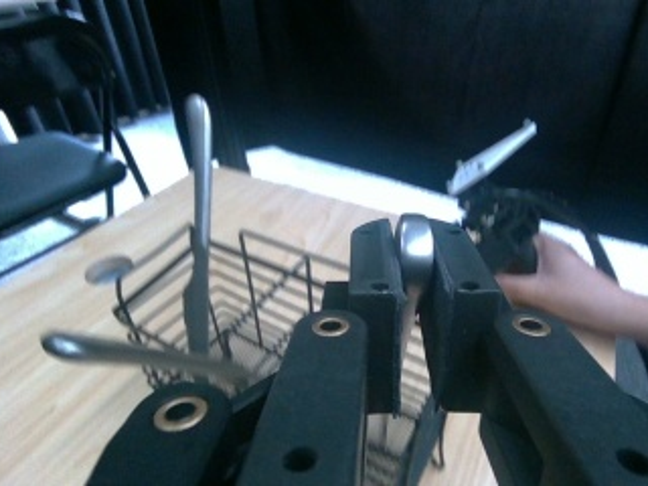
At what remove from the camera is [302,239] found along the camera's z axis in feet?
1.759

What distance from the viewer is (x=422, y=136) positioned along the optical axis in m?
1.327

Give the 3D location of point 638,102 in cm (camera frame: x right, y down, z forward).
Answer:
(74.6, -33.4, 97.0)

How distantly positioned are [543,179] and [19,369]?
1.221 metres

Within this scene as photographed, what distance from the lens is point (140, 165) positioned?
2124 millimetres

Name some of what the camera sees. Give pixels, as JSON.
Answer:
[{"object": "metal utensil", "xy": [416, 237]}]

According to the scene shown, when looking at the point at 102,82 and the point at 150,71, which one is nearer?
the point at 102,82

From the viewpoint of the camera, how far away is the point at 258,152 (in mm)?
1761

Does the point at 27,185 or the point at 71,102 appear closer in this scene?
the point at 27,185

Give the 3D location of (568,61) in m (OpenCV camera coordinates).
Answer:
(0.592, -0.441, 1.011)

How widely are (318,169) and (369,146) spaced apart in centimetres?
24.7

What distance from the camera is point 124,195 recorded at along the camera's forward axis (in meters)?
1.751

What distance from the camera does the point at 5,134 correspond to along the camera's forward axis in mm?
1684

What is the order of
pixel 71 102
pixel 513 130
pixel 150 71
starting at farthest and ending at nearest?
1. pixel 150 71
2. pixel 71 102
3. pixel 513 130

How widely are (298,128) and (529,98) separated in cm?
79.0

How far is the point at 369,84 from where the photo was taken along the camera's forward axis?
4.355ft

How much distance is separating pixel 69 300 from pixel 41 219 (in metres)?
0.633

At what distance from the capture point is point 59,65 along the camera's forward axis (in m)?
0.887
